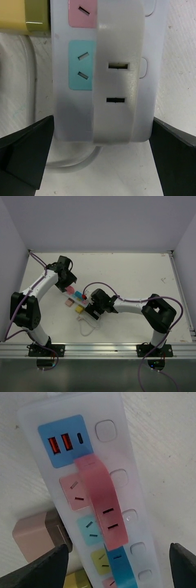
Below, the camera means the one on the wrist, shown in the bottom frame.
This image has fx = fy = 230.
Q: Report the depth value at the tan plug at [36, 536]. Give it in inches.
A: roughly 8.4 inches
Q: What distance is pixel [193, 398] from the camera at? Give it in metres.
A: roughly 0.213 metres
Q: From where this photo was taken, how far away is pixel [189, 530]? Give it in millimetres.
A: roughly 274 millimetres
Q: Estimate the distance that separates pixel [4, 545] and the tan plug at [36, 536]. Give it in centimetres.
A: roughly 5.4 centimetres
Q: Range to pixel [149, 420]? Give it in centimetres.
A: roughly 21.6 centimetres
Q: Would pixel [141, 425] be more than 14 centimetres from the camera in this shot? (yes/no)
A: yes
